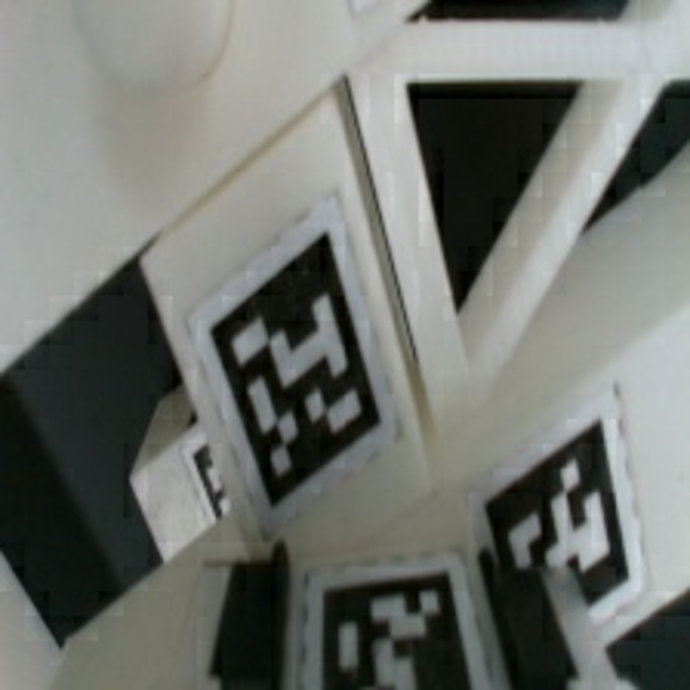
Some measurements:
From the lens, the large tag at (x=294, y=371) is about 0.075 meters away.
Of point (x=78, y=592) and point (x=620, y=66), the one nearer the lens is point (x=620, y=66).
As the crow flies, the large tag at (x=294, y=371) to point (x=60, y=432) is 0.143 meters.
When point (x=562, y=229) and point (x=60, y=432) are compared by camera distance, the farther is point (x=60, y=432).
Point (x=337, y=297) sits 0.072 meters from the camera.
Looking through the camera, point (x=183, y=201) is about 0.068 meters away.
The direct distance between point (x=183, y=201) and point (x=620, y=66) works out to 0.065 meters.
